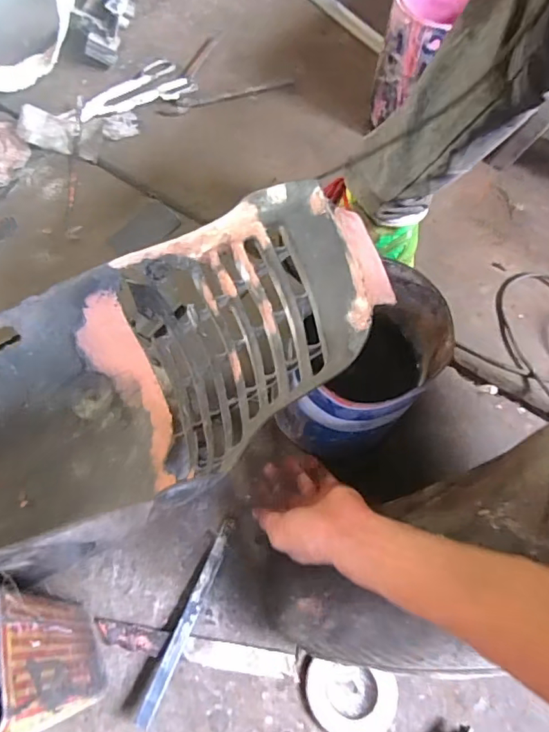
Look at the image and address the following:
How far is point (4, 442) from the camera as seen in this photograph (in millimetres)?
600

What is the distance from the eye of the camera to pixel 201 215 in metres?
0.821

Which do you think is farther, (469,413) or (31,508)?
(469,413)

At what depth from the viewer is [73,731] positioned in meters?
0.488

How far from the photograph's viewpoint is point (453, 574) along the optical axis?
13.92 inches

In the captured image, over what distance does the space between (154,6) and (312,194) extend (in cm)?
86.4

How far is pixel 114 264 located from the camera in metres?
0.548

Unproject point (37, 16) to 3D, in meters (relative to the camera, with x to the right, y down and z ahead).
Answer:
(-0.489, -0.704, 1.012)

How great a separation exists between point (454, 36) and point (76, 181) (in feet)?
1.977

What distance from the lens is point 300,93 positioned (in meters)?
0.956

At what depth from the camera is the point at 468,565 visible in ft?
1.173

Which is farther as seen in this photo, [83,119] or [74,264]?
[83,119]

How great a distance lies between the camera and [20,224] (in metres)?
0.789

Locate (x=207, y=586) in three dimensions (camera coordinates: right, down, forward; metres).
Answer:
(-0.081, 0.259, 0.557)

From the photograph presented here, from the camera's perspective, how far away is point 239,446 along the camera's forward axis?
18.99 inches

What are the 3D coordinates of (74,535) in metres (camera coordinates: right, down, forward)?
(-0.151, 0.128, 0.350)

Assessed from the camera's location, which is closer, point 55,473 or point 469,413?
point 55,473

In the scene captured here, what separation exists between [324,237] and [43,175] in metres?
0.617

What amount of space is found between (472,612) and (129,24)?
1.137 meters

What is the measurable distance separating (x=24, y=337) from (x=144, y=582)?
1.073 feet

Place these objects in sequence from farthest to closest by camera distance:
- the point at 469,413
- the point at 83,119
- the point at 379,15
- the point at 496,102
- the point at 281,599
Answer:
the point at 379,15 → the point at 83,119 → the point at 469,413 → the point at 281,599 → the point at 496,102

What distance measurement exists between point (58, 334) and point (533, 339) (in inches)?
25.33

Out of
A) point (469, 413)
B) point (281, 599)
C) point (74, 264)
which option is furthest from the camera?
point (74, 264)
